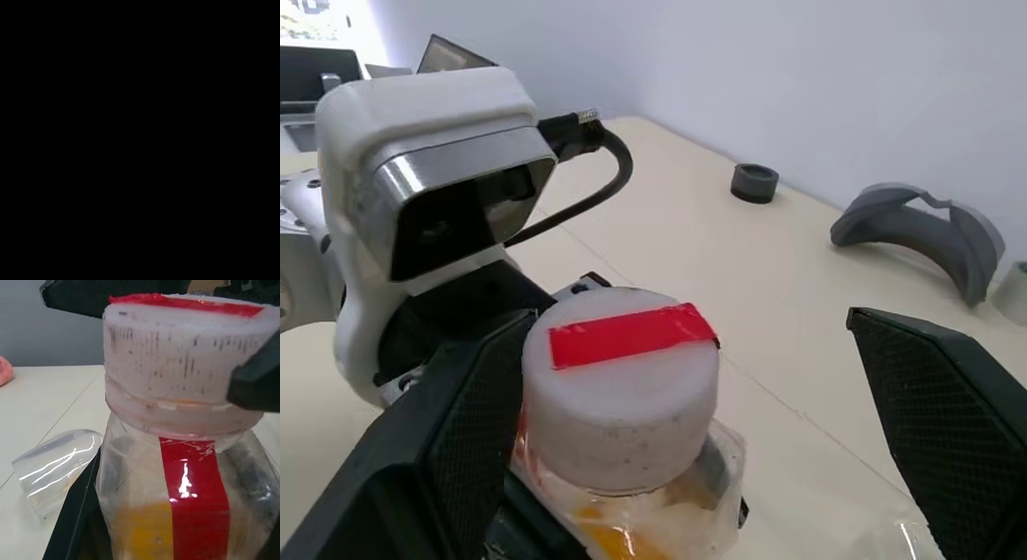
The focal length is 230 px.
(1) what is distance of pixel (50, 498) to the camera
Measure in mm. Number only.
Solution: 221
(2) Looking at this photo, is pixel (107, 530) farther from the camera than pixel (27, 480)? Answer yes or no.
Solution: no
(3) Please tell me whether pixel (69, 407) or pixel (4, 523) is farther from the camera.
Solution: pixel (69, 407)
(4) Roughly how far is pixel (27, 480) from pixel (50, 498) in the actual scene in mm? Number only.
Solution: 28
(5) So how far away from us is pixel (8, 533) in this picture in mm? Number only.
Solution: 224
